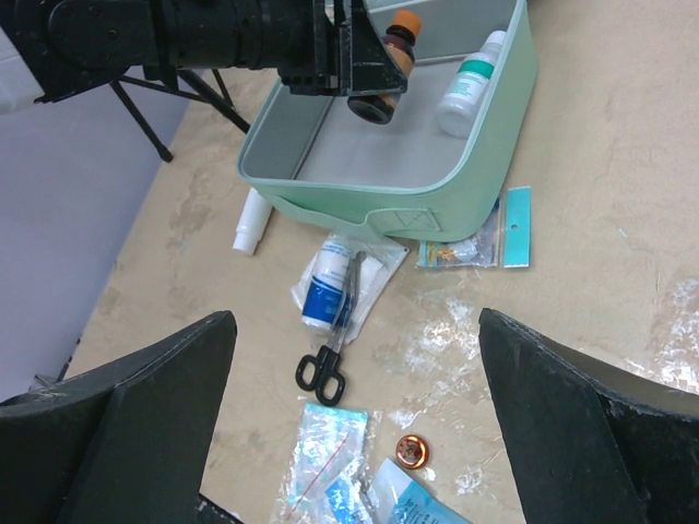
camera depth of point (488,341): 0.14 m
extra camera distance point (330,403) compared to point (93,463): 0.32 m
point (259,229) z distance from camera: 0.51 m
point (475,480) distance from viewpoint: 0.31 m
